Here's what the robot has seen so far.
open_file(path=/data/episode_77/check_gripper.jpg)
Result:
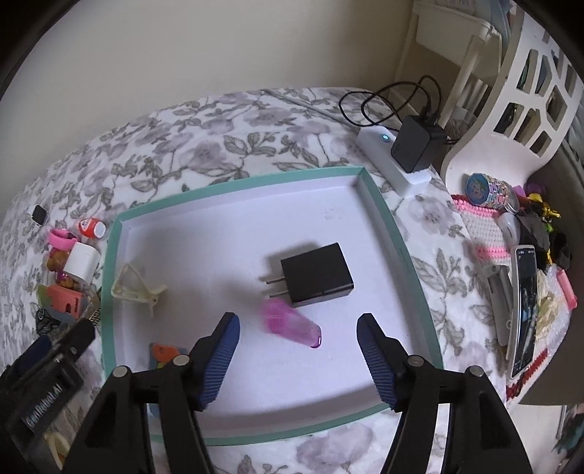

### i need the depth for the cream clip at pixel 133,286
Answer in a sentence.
Its depth is about 173 millimetres.

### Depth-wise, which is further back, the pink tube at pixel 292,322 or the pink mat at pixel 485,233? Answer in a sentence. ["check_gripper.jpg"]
The pink mat is more distant.

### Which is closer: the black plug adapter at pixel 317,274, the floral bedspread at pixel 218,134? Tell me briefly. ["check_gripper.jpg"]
the black plug adapter

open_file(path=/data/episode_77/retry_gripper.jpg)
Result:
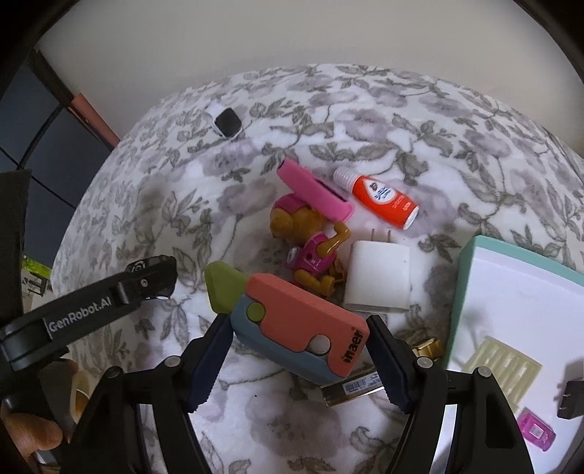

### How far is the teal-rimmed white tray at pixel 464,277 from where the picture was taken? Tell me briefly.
Roughly 118 millimetres.

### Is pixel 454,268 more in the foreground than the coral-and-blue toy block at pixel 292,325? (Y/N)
N

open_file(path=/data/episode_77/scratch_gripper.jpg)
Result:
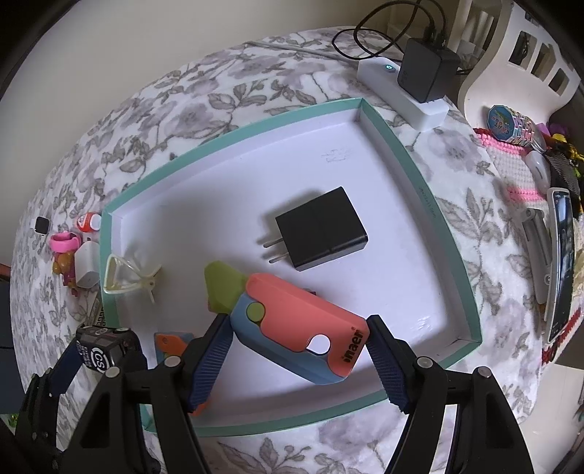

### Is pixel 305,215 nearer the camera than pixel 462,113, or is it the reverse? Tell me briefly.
Pixel 305,215.

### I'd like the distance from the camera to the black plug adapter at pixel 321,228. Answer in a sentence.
The black plug adapter at pixel 321,228 sits about 142 millimetres away.

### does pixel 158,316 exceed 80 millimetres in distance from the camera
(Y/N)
Y

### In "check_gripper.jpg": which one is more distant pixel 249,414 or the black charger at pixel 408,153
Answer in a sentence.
The black charger at pixel 408,153 lies farther out.

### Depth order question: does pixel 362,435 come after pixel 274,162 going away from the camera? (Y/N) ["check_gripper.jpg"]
N

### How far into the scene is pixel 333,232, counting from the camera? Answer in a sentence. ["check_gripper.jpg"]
That's 226 millimetres.

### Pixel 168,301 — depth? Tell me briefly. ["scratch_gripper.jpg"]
174 millimetres, roughly.

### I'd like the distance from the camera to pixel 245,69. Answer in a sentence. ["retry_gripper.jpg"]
It's about 373 millimetres away.

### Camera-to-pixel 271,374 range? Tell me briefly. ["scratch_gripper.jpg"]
Roughly 153 millimetres.

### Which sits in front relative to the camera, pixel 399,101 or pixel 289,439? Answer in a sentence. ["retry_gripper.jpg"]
I'd say pixel 289,439.

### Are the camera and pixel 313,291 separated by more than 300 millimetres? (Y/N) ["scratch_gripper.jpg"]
N

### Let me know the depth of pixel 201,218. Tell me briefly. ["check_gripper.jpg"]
226 millimetres from the camera.

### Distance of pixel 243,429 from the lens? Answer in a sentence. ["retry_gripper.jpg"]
It's roughly 136 millimetres from the lens.

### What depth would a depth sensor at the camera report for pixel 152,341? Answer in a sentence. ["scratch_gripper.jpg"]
Pixel 152,341 sits about 168 millimetres away.

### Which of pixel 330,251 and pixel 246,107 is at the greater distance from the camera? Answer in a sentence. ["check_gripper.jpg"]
I'd go with pixel 246,107.

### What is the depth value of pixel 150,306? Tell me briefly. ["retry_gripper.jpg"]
Estimated at 200 millimetres.

